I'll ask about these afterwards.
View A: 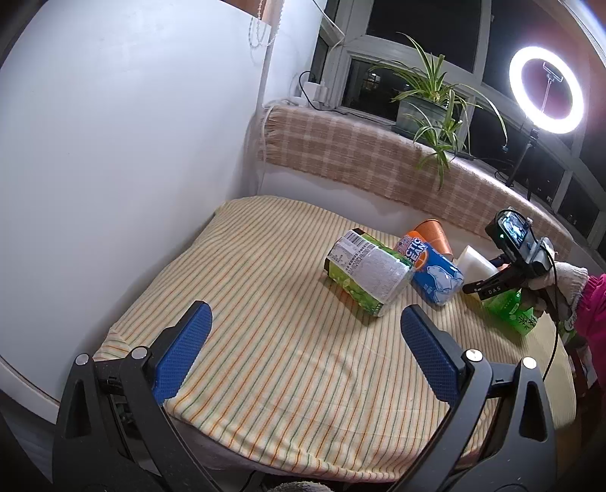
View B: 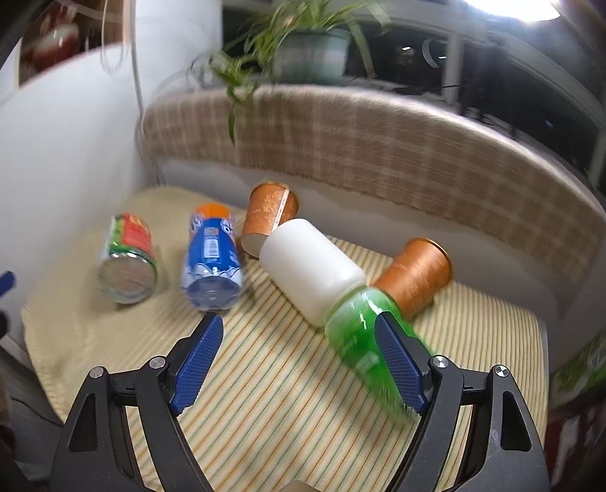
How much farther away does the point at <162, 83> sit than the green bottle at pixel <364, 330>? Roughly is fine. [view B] 0.25 m
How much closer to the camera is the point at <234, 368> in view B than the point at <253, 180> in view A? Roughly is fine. 0.36 m
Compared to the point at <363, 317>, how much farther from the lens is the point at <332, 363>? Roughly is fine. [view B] 0.03 m
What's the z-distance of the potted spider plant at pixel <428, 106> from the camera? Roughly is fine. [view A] 0.44 m
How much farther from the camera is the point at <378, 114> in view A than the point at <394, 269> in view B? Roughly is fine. 0.84 m
